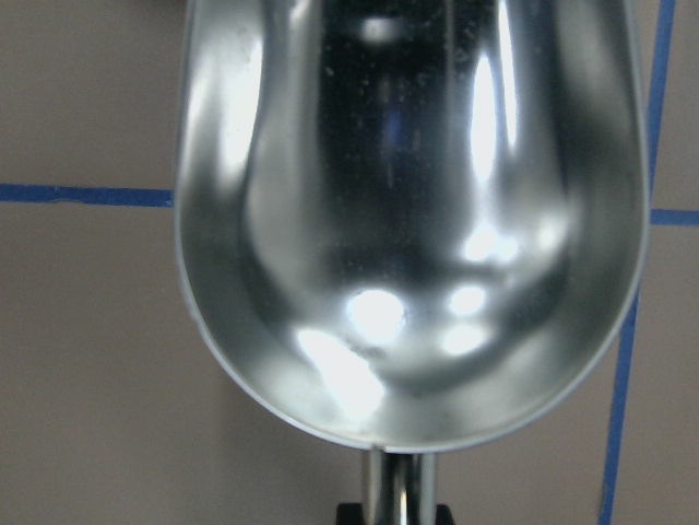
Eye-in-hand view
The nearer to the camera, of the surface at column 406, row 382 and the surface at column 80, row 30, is the surface at column 406, row 382.
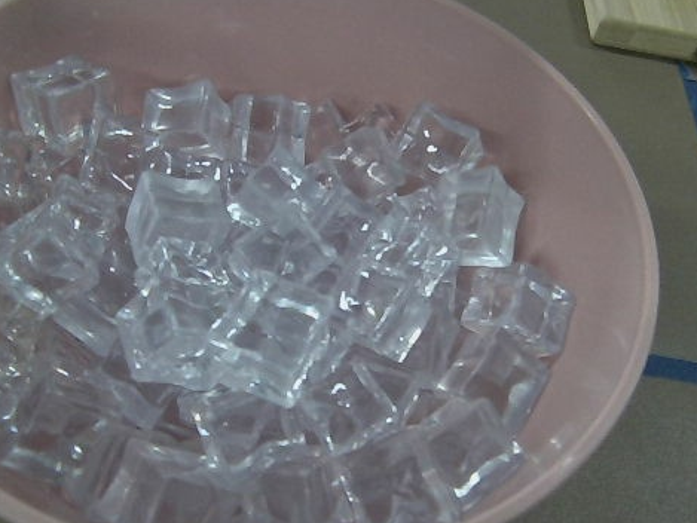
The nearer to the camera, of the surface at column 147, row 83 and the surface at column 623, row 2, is the surface at column 147, row 83.
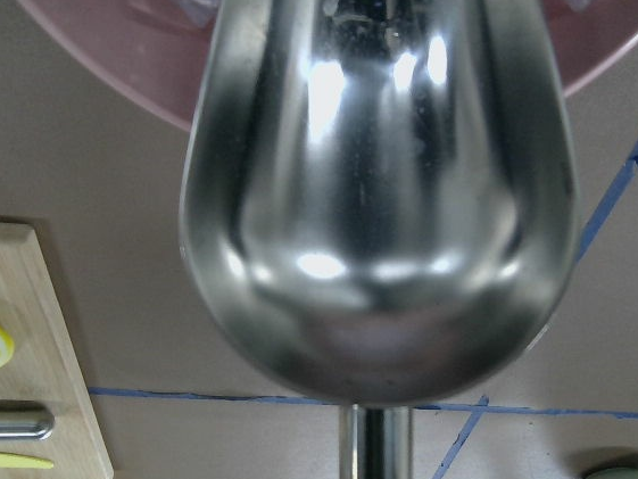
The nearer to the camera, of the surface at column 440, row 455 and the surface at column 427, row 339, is the surface at column 427, row 339.
